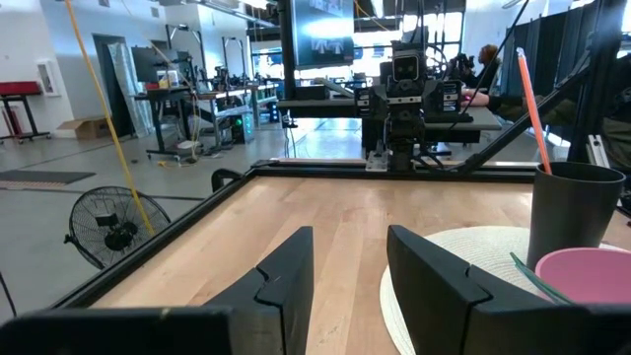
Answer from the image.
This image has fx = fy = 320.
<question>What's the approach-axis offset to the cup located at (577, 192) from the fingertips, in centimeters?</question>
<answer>That'd be 20.3 cm.</answer>
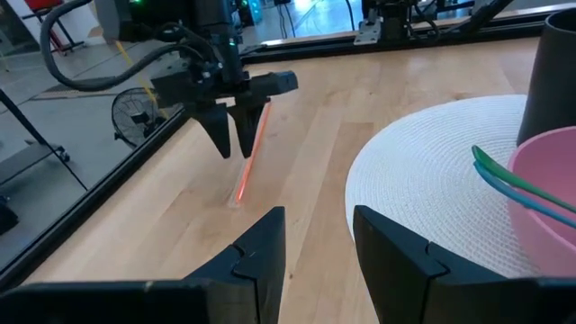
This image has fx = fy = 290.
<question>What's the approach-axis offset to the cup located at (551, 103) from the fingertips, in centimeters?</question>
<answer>That'd be 16.8 cm.</answer>
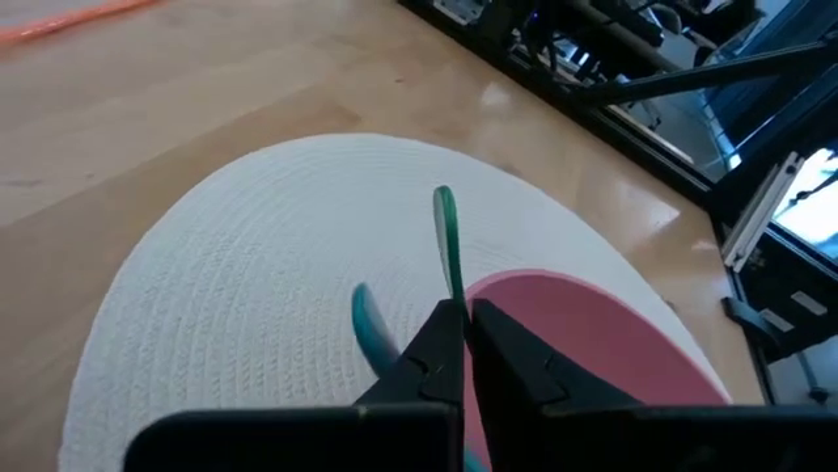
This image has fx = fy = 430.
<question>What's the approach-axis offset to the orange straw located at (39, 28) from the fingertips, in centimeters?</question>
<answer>That'd be 17.9 cm.</answer>
